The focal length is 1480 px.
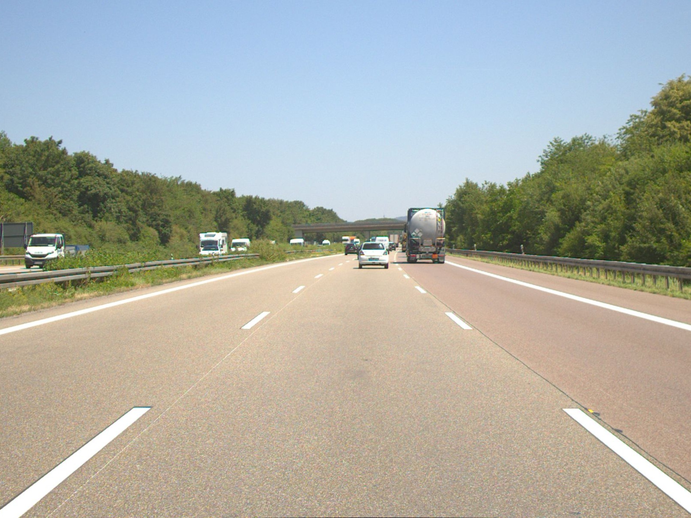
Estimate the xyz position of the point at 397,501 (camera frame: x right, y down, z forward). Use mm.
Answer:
(298, 1396, 8567)

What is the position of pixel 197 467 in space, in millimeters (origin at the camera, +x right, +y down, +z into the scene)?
(-981, 1370, 9804)

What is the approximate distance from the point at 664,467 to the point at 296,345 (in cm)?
1113

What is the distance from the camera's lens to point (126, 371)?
16898mm

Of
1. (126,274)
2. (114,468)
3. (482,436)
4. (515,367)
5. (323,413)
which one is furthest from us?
(126,274)

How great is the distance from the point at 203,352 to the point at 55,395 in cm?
513

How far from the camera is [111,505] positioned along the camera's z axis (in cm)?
840

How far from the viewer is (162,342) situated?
21.3m

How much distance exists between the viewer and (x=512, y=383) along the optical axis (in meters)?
15.5

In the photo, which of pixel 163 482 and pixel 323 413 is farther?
pixel 323 413

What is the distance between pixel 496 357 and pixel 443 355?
78 cm

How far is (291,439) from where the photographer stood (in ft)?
36.7

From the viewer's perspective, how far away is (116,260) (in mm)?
47652

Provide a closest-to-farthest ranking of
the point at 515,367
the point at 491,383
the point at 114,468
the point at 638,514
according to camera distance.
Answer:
the point at 638,514
the point at 114,468
the point at 491,383
the point at 515,367

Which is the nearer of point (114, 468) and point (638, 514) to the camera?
point (638, 514)

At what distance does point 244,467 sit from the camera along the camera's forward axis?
9.86 meters

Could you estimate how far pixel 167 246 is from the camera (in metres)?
59.3

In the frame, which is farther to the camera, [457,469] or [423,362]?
[423,362]

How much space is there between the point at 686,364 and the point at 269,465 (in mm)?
9308

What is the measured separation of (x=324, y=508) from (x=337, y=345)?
40.5ft

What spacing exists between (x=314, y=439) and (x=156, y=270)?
43.8 m

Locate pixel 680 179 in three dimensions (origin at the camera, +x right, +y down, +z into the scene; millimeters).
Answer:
(17148, -4040, 75405)

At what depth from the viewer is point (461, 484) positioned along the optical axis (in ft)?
29.9
